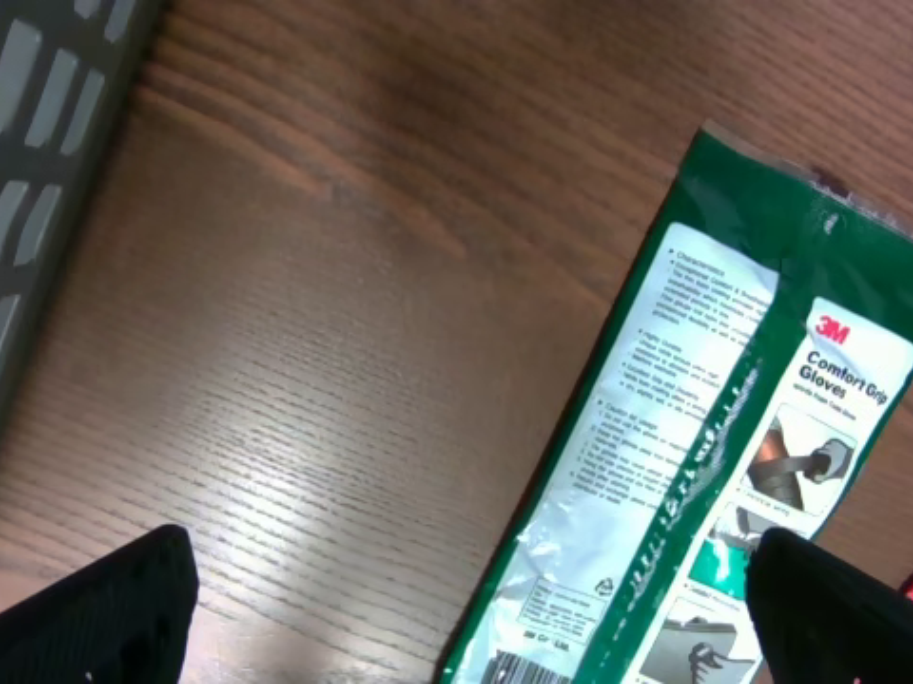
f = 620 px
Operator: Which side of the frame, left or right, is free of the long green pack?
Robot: Left
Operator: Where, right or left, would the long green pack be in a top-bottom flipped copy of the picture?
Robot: Right
